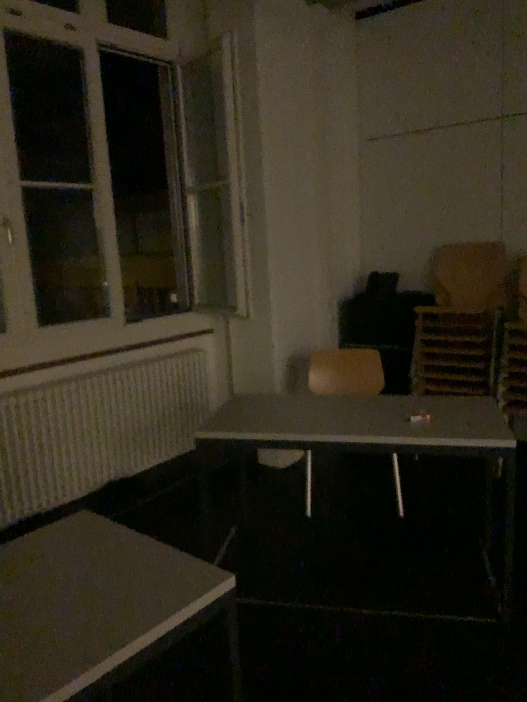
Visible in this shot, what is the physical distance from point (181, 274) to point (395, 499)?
6.36 feet

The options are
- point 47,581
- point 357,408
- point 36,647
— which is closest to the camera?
point 36,647

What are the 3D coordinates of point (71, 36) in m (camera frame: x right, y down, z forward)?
(-1.00, -1.60, 3.08)

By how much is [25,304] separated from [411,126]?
2.77 meters

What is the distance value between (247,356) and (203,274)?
0.60 meters

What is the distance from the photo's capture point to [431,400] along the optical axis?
2736mm

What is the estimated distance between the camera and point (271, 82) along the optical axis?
3533mm

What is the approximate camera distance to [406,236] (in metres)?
4.18

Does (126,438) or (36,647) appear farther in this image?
(126,438)

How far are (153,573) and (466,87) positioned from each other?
3593 mm

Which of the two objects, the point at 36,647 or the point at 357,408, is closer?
the point at 36,647

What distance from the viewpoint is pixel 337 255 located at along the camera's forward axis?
14.1 feet

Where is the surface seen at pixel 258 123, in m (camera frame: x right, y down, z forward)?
(-0.03, -1.28, 3.45)

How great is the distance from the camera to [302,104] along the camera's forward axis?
12.5 ft

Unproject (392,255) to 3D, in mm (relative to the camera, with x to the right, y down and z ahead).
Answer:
(941, -638, 4273)

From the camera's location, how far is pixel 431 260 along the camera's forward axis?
4082 mm

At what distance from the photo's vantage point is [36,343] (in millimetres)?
3027

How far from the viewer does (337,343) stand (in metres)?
4.24

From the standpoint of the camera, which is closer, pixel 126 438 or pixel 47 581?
pixel 47 581

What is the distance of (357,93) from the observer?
4.23 metres

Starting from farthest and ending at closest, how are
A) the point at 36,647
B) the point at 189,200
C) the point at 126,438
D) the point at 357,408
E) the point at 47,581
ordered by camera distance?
the point at 189,200 > the point at 126,438 > the point at 357,408 > the point at 47,581 > the point at 36,647

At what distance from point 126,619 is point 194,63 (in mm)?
3365

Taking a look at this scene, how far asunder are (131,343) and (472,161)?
8.03ft
